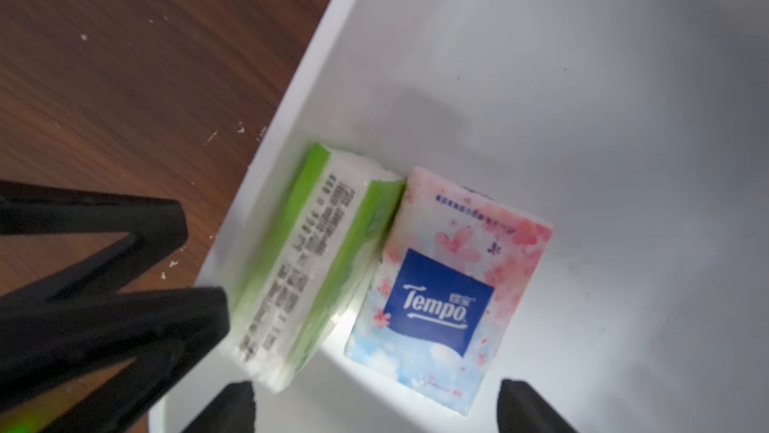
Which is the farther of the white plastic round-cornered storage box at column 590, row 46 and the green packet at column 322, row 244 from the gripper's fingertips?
white plastic round-cornered storage box
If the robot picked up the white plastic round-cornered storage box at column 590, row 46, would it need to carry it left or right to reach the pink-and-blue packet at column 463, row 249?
left
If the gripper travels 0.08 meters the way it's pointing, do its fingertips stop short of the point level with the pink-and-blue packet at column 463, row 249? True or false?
False.
